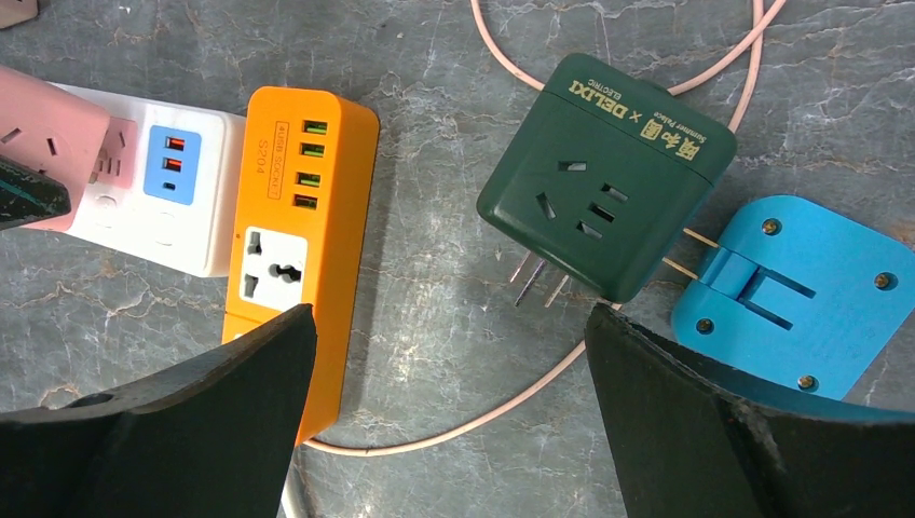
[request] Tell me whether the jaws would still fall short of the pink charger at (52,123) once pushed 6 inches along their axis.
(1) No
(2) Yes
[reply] 1
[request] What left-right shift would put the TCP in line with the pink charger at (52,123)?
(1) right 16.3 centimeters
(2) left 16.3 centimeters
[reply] 2
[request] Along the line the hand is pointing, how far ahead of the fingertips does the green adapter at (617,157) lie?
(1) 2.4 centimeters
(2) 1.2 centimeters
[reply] 1
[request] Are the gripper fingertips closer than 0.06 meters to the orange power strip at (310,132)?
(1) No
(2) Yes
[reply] 1
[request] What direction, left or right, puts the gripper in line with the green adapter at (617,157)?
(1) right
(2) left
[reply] 1
